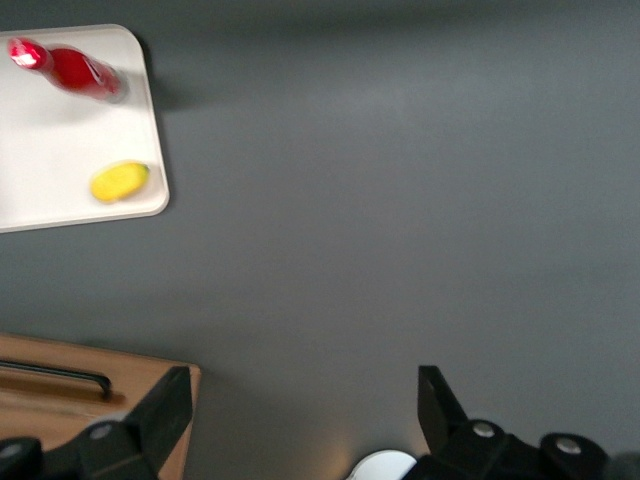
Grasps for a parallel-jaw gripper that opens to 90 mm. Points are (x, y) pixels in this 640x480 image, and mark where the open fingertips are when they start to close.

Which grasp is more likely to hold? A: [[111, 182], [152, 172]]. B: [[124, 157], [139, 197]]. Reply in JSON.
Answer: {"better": "B", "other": "finger_hits_object"}

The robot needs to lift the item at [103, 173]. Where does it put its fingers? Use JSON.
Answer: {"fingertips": [[112, 160], [136, 199]]}

